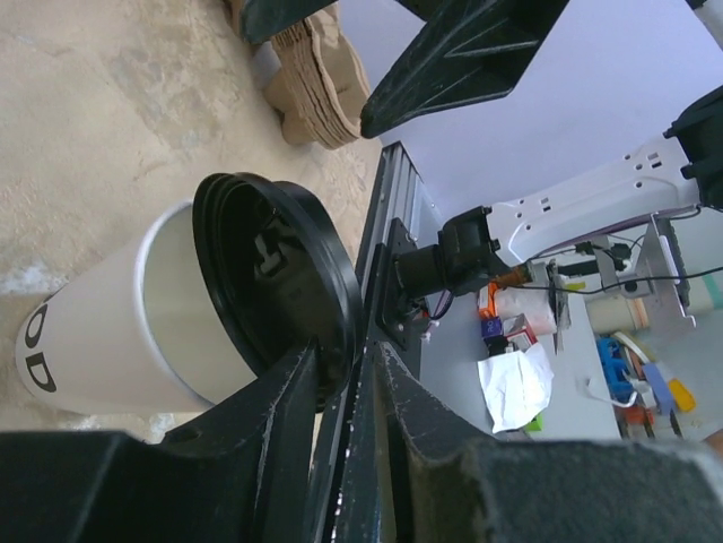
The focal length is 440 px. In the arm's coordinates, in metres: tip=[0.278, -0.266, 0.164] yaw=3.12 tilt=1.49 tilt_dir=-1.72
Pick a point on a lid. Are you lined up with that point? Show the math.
Lid: pixel (271, 287)
Going straight down, the gripper lands at: (333, 350)
Gap right in the picture ≈ -0.009 m
Gap up in the picture ≈ 0.029 m
Picture right, in the arm's axes = (cos(yaw), sin(yaw)) = (cos(3.12), sin(3.12)) = (-1.000, 0.022)
Picture up, in the arm's axes = (-sin(yaw), cos(yaw)) = (-0.022, -1.000)
Move = gap right * picture right + gap up * picture up = -0.009 * (-1.000, 0.022) + 0.029 * (-0.022, -1.000) = (0.008, -0.029) m
New position = tip + move = (0.278, -0.266) + (0.008, -0.029) = (0.286, -0.295) m
Distance to move = sqrt(0.008^2 + (-0.029)^2) = 0.030 m
Lined up (within 0.02 m)? 0.030 >= 0.02, so no
